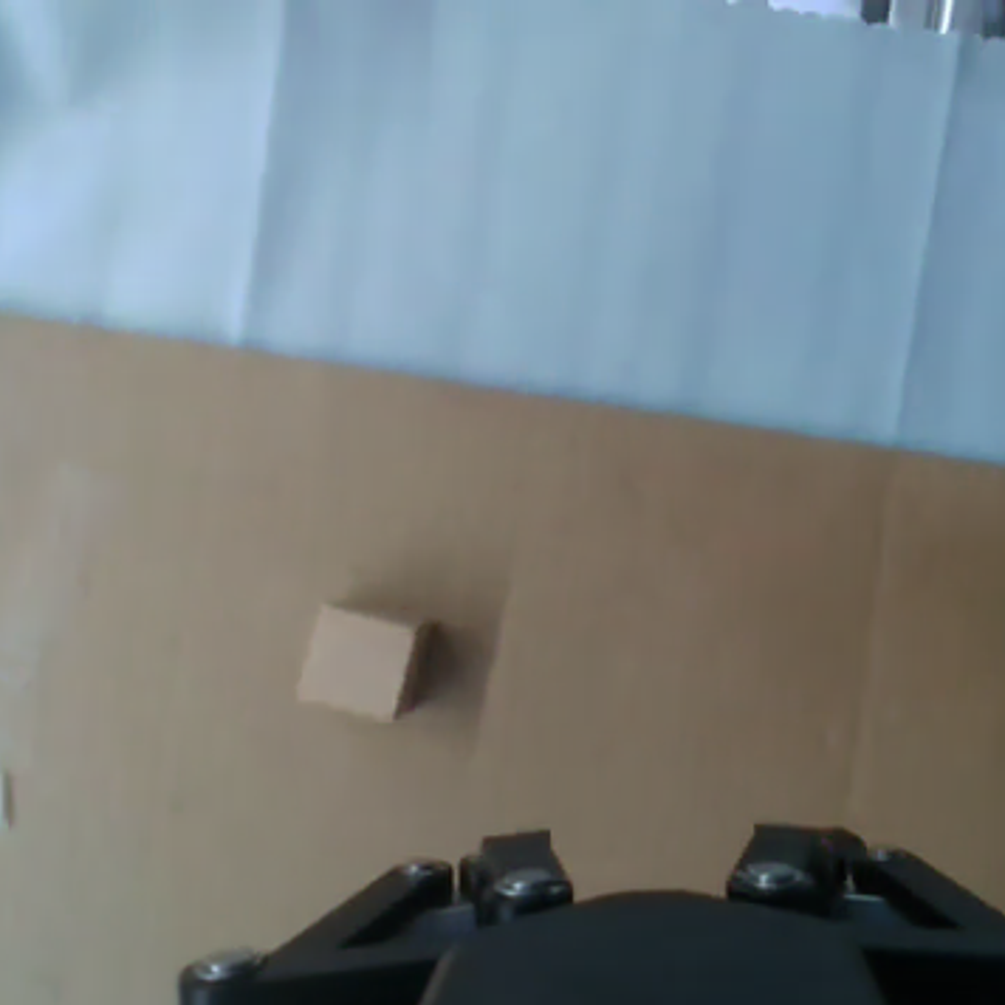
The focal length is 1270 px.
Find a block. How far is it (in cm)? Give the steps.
Location: (365, 650)
Opposite edges: (308, 648), (415, 675)
Size in the image = sqrt((415 - 308)^2 + (675 - 648)^2) = 110 px
Actual size ≈ 3.3 cm
Depth = focal length * actual size / size in the image = 1270 * 3.3 / 110 = 38.1 cm
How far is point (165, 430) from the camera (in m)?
0.413
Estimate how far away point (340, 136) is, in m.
0.418
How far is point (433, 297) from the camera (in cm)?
41.7
